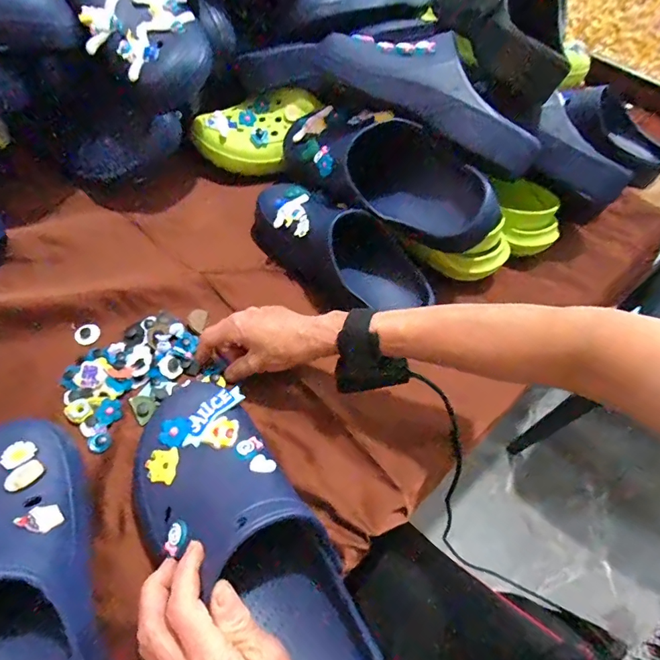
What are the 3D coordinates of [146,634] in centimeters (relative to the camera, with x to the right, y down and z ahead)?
(-11.4, 18.9, 27.0)

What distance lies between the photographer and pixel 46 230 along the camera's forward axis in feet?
1.79

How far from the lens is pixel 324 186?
52.2 centimetres

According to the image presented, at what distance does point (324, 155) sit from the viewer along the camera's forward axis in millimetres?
521

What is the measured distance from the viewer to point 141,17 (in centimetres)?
47.5

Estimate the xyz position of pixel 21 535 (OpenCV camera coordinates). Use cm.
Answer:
(-21.3, 14.2, 30.0)

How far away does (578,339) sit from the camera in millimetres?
294

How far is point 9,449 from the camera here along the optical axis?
0.35 meters

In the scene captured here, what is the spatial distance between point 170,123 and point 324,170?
21.6 centimetres

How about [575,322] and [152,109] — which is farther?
[152,109]

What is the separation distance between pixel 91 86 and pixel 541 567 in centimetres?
116.5

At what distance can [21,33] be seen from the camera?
1.493 feet

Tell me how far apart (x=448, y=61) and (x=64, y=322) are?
496 millimetres

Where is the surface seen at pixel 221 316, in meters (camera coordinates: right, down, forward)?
(-0.128, -0.016, 0.509)

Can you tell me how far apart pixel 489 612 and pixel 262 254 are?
0.50 metres

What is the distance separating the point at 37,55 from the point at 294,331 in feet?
1.38

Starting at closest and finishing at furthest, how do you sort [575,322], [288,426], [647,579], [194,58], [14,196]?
1. [575,322]
2. [288,426]
3. [194,58]
4. [14,196]
5. [647,579]

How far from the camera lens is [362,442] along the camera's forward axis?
0.43 meters

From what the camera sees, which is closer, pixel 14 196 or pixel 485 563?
pixel 14 196

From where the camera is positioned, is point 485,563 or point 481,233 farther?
point 485,563

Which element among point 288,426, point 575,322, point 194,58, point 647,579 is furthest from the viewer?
point 647,579

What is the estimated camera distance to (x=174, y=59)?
1.575ft

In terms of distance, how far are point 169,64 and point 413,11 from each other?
395 mm
